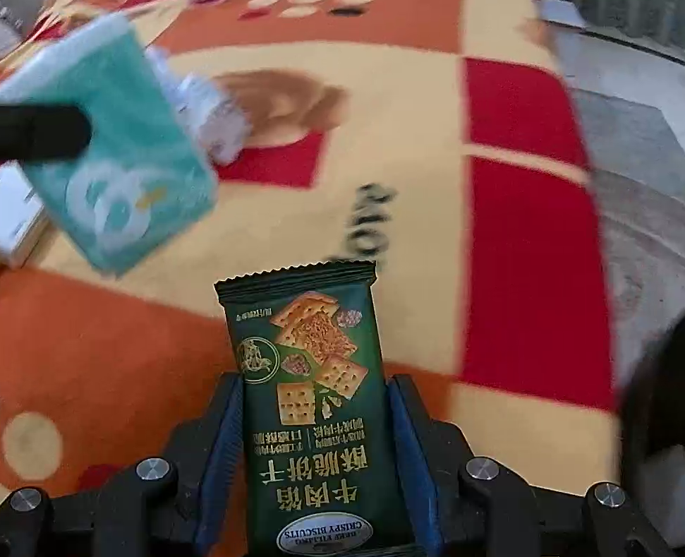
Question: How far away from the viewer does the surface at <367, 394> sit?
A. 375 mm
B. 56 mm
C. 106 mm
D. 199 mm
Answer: C

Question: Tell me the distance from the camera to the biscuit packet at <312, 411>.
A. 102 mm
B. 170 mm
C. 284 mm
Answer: A

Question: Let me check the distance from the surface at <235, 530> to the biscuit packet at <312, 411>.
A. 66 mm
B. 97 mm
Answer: A

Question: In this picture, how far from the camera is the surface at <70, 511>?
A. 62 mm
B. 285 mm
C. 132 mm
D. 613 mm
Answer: A

